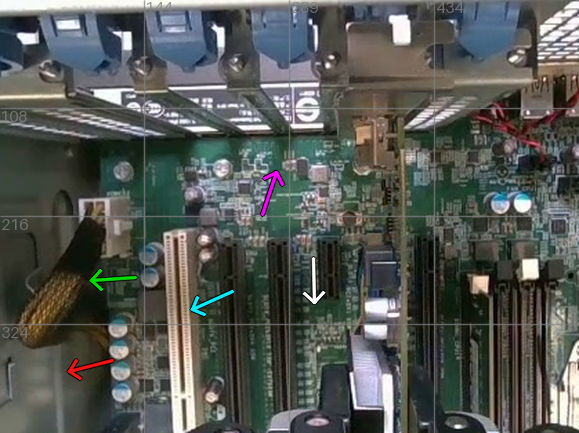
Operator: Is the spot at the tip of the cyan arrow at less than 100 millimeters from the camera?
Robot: No.
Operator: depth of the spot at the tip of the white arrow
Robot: 232 millimeters.
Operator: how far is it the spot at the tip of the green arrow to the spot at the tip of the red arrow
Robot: 37 millimeters.
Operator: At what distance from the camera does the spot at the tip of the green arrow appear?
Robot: 231 millimeters.
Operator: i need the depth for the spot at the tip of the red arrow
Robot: 220 millimeters.
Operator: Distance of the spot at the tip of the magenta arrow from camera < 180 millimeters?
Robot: No.
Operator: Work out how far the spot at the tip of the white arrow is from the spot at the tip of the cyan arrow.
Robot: 50 millimeters.
